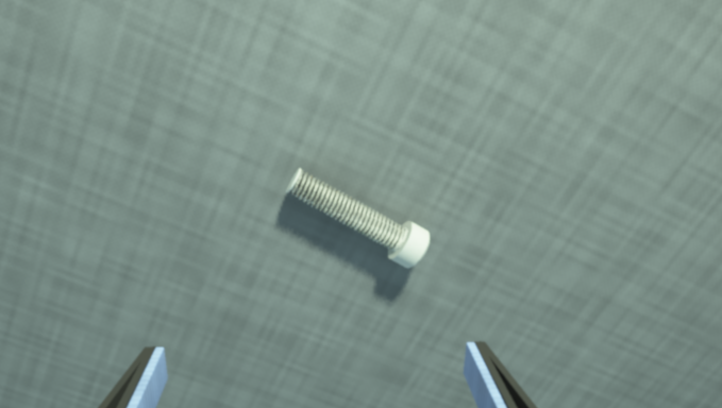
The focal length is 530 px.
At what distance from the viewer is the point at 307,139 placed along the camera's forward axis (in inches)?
8.79

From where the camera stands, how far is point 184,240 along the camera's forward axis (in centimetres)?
23.6

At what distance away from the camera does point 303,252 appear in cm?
24.1

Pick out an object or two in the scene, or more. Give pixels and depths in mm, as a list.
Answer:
- bolt [363, 219]: 222 mm

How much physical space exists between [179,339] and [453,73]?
6.95 inches

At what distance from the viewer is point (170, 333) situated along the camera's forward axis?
0.828 feet

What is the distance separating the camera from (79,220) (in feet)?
0.752

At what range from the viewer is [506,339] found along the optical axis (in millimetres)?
265

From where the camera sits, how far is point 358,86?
0.217 metres

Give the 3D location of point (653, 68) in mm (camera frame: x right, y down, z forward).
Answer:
(117, -54, 222)

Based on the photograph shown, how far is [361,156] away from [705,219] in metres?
0.159

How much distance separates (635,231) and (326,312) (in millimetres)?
146

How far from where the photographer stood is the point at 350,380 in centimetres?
26.9

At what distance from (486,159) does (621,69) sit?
0.063 meters

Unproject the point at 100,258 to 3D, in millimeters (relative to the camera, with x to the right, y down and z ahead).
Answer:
(-119, 25, 236)
